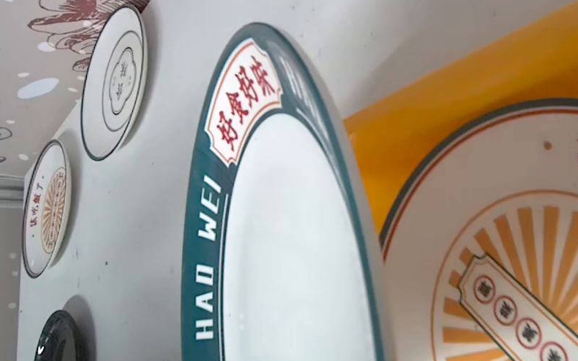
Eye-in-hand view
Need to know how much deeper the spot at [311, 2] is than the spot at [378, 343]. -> around 11.4 inches
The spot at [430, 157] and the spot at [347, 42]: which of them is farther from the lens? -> the spot at [347, 42]
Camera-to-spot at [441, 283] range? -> around 8.8 inches
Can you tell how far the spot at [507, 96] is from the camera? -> around 7.3 inches
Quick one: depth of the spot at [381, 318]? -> around 3.4 inches
